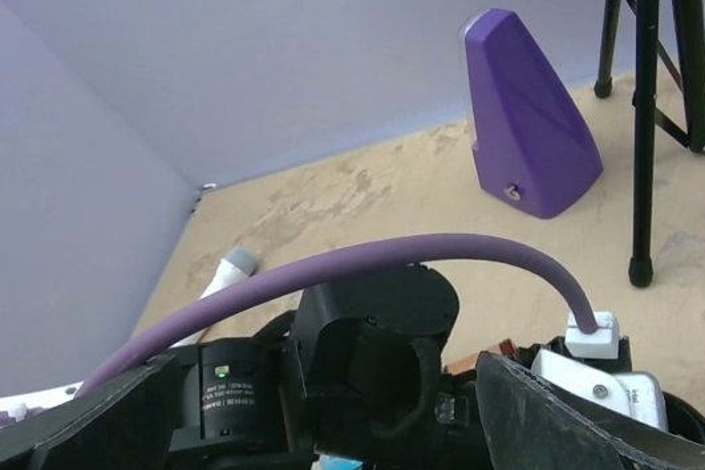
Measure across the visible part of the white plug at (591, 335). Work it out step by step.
True size ≈ 2.1 cm
Edge pixels: (566, 335), (619, 335)
Apparent size = 619 − 566 = 53 px
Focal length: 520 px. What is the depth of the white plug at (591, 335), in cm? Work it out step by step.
Distance from the camera = focal length × true size / apparent size = 520 × 2.1 / 53 = 20.6 cm
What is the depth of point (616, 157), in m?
0.532
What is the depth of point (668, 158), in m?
0.497
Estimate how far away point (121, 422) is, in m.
0.110
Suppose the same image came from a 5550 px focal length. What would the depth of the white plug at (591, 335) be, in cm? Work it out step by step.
Distance from the camera = focal length × true size / apparent size = 5550 × 2.1 / 53 = 219.9 cm
